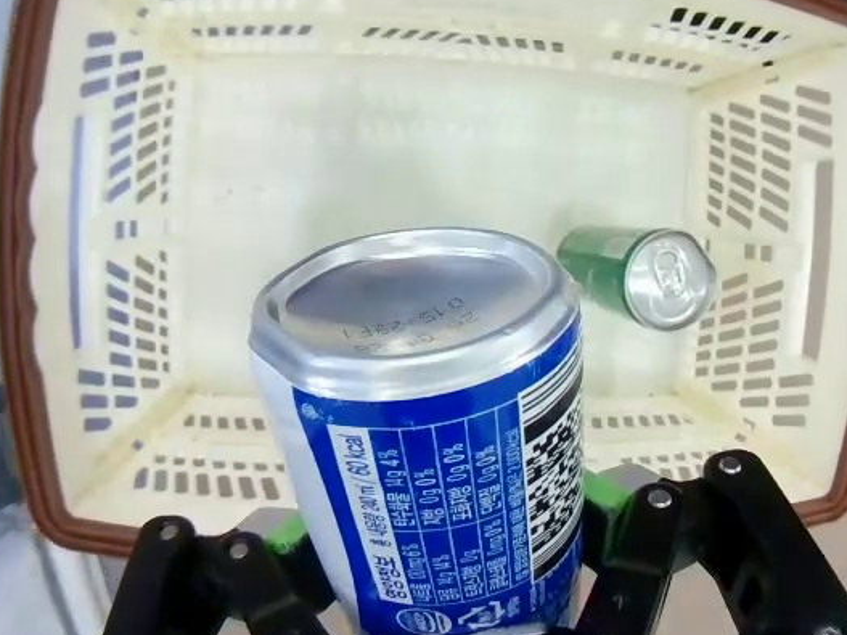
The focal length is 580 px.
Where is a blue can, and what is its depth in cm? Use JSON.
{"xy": [426, 433], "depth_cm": 8.3}
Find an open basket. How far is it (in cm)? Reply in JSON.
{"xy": [21, 206], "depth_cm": 17.0}
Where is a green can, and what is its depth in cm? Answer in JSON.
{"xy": [643, 272], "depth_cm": 27.8}
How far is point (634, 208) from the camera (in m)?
0.408
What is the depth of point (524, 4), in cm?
25.8
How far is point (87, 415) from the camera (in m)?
0.227
